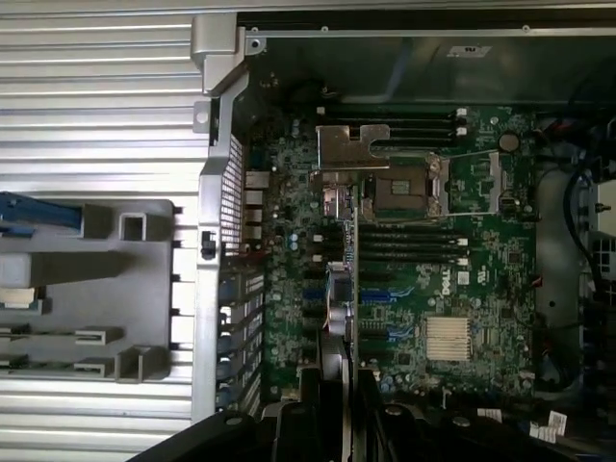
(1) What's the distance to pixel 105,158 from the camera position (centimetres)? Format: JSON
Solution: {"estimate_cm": 45.5}
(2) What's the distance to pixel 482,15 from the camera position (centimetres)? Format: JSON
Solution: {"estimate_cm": 27.3}
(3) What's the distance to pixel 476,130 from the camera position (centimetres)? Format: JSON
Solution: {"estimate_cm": 40.6}
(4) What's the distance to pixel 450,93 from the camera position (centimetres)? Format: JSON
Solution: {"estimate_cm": 38.4}
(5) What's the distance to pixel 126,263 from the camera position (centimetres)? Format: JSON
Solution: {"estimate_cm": 44.2}
